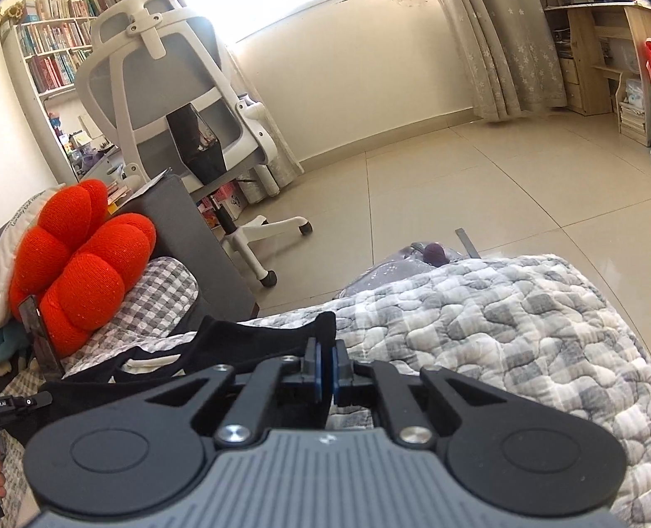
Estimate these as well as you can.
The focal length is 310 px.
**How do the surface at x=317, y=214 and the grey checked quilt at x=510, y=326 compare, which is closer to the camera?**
grey checked quilt at x=510, y=326

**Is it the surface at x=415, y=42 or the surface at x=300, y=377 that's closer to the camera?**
surface at x=300, y=377

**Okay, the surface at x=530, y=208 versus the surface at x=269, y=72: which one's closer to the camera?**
surface at x=530, y=208

